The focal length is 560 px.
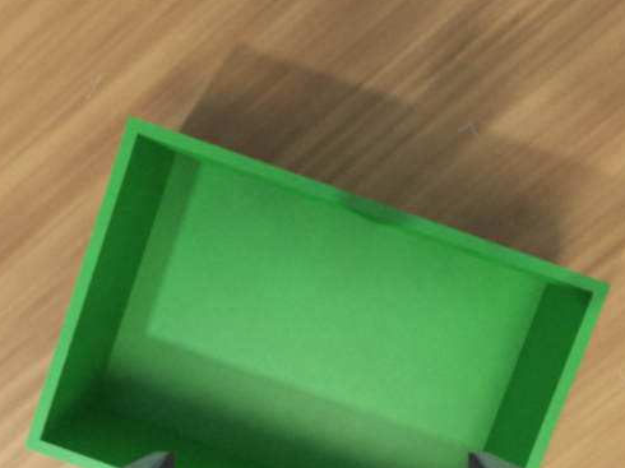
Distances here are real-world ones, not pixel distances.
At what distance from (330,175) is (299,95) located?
0.030 m

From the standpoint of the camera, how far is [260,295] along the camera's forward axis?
195 mm

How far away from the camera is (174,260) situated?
0.646ft

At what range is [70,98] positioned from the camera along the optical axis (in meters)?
0.203

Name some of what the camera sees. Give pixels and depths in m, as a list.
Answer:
- tray (301, 339): 0.194 m

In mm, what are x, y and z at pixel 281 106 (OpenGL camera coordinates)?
(-11, 44, -198)

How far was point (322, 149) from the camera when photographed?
197 mm

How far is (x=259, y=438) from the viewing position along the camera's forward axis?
19.5 centimetres

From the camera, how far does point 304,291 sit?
0.637ft

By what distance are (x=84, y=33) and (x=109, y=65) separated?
0.014 meters

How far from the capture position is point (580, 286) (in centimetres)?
15.3

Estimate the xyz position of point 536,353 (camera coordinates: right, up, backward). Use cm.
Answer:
(7.2, -3.8, -17.6)

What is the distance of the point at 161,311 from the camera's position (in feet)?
0.646

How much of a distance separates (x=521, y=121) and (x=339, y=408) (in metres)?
0.117

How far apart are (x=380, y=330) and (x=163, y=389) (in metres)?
0.080
